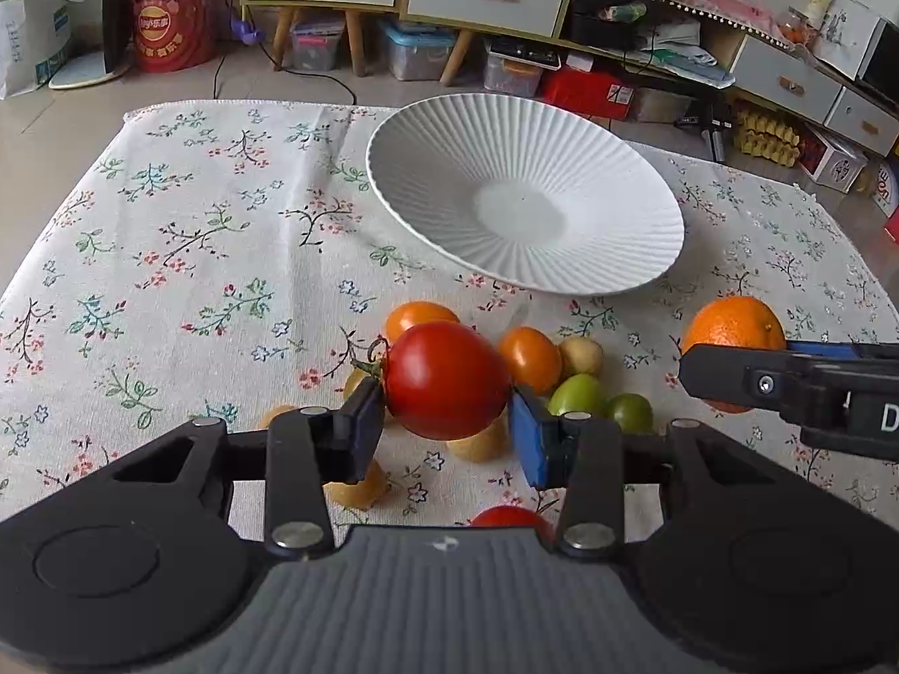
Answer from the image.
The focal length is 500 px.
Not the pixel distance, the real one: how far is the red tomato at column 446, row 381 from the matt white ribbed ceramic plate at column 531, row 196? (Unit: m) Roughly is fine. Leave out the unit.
0.24
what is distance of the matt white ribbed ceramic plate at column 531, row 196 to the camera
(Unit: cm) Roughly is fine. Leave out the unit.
35
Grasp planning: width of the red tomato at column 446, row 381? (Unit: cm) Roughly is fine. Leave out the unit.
4
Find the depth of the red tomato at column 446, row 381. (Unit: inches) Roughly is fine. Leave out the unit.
5
